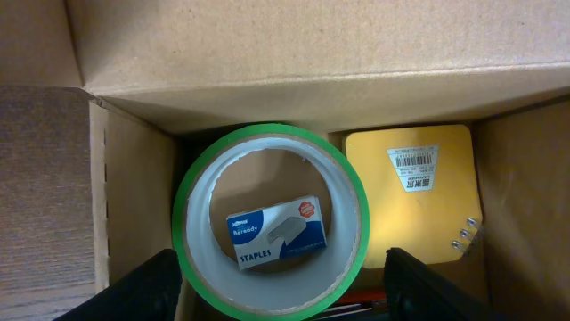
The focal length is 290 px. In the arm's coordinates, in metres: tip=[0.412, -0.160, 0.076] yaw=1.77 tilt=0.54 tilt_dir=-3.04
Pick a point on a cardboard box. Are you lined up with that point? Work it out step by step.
Cardboard box: pixel (333, 66)
Where the gripper would land: (276, 231)
Error right in the picture ≈ 0.013 m
Error up in the picture ≈ 0.061 m
Picture right, in the arm's axes = (cos(yaw), sin(yaw)) = (cos(1.77), sin(1.77)) = (-0.198, 0.980)
Picture up, in the arm's axes = (-sin(yaw), cos(yaw)) = (-0.980, -0.198)
Move = error right × picture right + error up × picture up = 0.013 × (-0.198, 0.980) + 0.061 × (-0.980, -0.198) = (-0.062, 0.001) m
Target = tip + move = (0.412, -0.160) + (-0.062, 0.001) = (0.350, -0.159) m
Distance to move = √((-0.062)² + 0.001²) = 0.062 m
Lined up (within 0.02 m)? 0.062 ≥ 0.02, so no
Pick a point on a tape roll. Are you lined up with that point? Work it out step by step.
Tape roll: pixel (286, 295)
Where the gripper would land: (276, 231)
Error right in the picture ≈ 0.004 m
Error up in the picture ≈ -0.026 m
Picture right, in the arm's axes = (cos(yaw), sin(yaw)) = (cos(1.77), sin(1.77)) = (-0.198, 0.980)
Picture up, in the arm's axes = (-sin(yaw), cos(yaw)) = (-0.980, -0.198)
Move = error right × picture right + error up × picture up = 0.004 × (-0.198, 0.980) + (-0.026) × (-0.980, -0.198) = (0.025, 0.009) m
Target = tip + move = (0.412, -0.160) + (0.025, 0.009) = (0.437, -0.151) m
Distance to move = √(0.025² + 0.009²) = 0.027 m
Lined up (within 0.02 m)? 0.027 ≥ 0.02, so no
